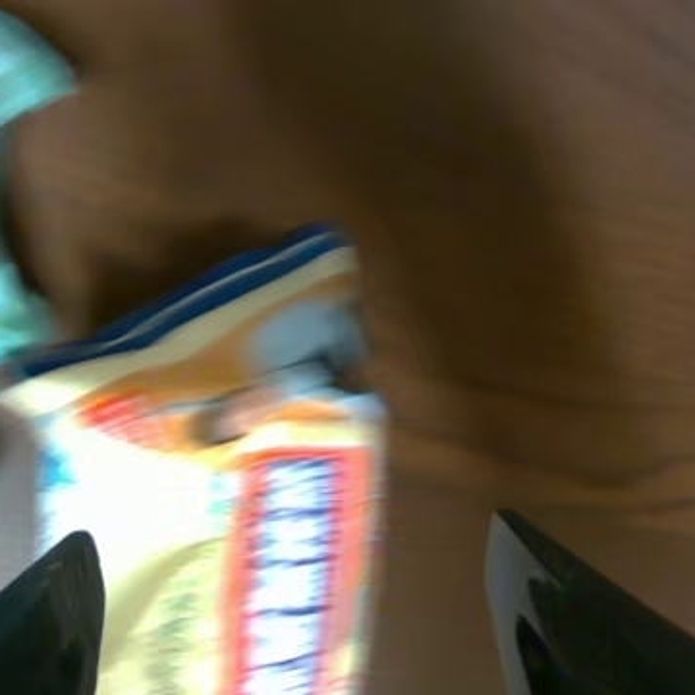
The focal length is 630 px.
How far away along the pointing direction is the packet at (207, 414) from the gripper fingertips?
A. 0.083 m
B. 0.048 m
A
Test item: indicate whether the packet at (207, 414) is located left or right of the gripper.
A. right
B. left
B
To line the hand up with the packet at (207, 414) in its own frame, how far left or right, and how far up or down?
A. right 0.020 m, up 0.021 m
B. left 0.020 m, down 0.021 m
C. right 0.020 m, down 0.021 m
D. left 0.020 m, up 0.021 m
B
